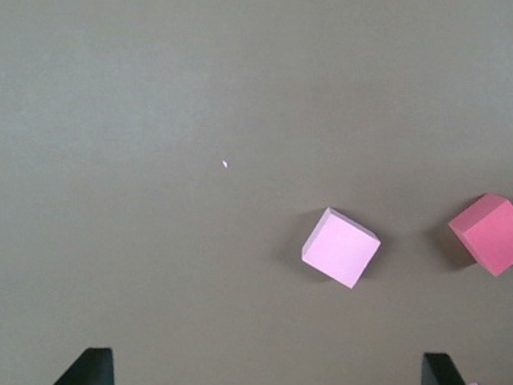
<question>After a horizontal flip of the picture, would the red block at (494, 234) sit further to the right or left than the pink block at (340, 246)?</question>
<answer>left</answer>
<question>If this photo is mirrored horizontally, which side of the red block at (494, 234) will the pink block at (340, 246) be on, right or left?</question>
<answer>right</answer>
